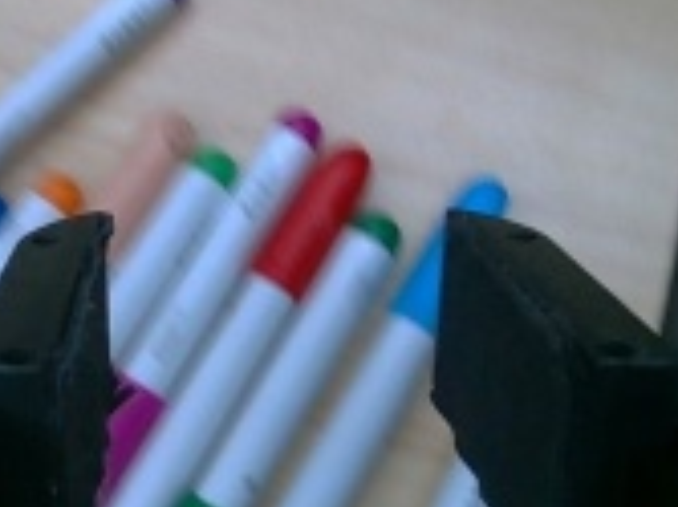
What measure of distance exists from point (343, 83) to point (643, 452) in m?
0.21

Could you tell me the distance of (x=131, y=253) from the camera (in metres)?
0.24

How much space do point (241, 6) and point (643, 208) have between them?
0.13 meters

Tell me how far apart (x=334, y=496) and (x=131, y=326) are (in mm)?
68

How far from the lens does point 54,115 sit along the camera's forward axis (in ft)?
0.84

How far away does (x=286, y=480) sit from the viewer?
0.24 meters

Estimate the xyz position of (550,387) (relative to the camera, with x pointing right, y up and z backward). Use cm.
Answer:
(1.7, -1.1, -7.8)

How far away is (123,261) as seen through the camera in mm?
237

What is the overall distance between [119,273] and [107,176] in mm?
36

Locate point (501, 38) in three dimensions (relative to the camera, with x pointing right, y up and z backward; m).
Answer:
(0.048, 0.066, -0.277)

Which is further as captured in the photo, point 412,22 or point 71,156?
point 412,22

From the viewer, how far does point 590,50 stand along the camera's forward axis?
27.8 cm

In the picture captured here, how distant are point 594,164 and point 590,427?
0.669ft

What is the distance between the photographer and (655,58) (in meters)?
0.28

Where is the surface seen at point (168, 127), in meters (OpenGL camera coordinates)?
(-0.049, 0.036, -0.246)

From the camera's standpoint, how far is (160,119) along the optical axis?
0.25 m

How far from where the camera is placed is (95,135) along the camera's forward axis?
258mm

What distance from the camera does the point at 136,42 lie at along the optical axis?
26.4 centimetres
